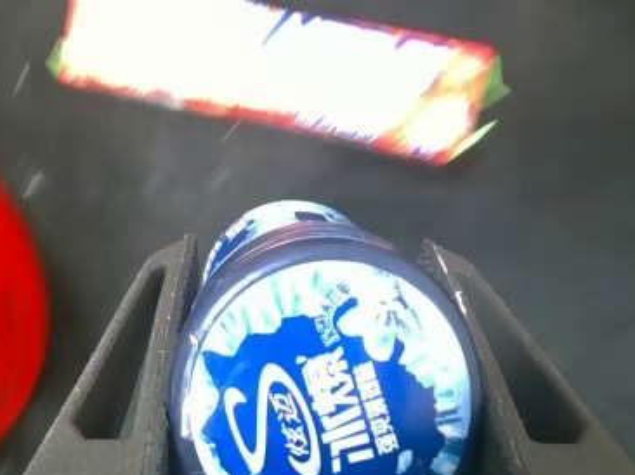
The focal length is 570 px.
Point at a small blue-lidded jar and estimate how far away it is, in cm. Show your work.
Position in the image: (327, 378)
Endpoints: (175, 366), (469, 435)
Span in pixels = √((469 − 175)² + (435 − 366)²) = 302 px
True span ≈ 4.9 cm
Distance from the camera = focal length × true span / span in pixels = 570 × 4.9 / 302 = 9.2 cm
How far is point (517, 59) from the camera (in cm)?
16.9
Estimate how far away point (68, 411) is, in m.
0.092
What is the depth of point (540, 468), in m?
0.083
